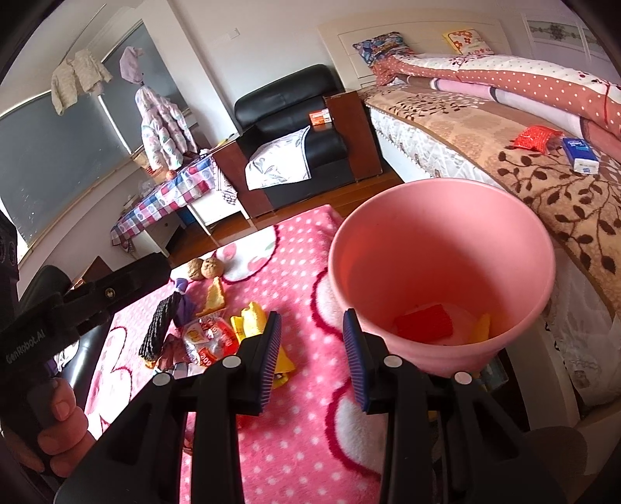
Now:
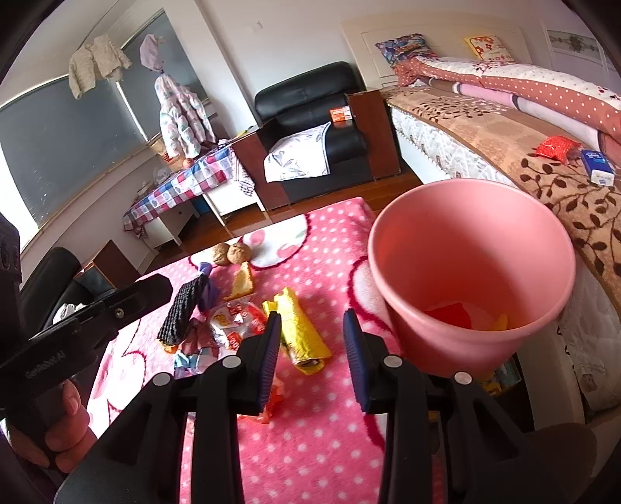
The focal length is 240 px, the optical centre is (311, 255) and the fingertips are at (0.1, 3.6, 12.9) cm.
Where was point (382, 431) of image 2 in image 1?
[342, 445]
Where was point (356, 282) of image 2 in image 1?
[319, 294]
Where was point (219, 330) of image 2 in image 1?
[192, 346]
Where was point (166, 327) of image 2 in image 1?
[146, 343]
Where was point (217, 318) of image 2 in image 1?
[190, 334]
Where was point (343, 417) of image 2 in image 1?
[306, 430]
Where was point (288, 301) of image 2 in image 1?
[253, 316]
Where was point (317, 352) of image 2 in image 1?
[281, 366]
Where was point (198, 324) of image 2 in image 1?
[174, 340]
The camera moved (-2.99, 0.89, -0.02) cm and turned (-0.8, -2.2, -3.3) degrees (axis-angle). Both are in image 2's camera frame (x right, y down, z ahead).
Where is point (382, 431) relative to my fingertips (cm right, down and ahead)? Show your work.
In image 1: (342, 445)
Lens distortion: too large to triangulate
Depth by eye ~ 12.7 cm
Right of the camera ~ 4.9 cm
Down from the camera ~ 12.1 cm
Offset = (right, down, depth) - fingertips = (4.9, 12.1, 12.7) - (0.1, 3.6, 12.9) = (4.8, 8.5, -0.2) cm
Would closing now pinch that exact spot? no
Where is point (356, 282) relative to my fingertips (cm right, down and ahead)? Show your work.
In image 1: (319, 294)
Lens distortion: small
Corrected for the turn = (319, 294) rotated by (0.8, 2.2, 3.3) degrees = (326, 291)
Parallax in x = 326 - 356 = -30 px
Pixels from centre = 326 - 311 = 15 px
Depth = (focal length * move right - pixels from centre * move ahead) / parallax = (240 * (-2.99) - 15 * (-0.02)) / (-30) = (-717.6 - (-0.3)) / (-30) = -717.3 / (-30) = 23.9 cm
Right of the camera = (x - centre x) * depth / focal length = (356 - 311) * 23.9 / 240 = 4.5 cm
Down from the camera = (y - centre y) * depth / focal length = (282 - 255) * 23.9 / 240 = 2.7 cm
Offset = (right, down, depth) - fingertips = (4.5, 2.7, 23.9) - (0.1, 3.6, 12.9) = (4.4, -0.9, 11.0) cm
Would closing now pinch that exact spot? no
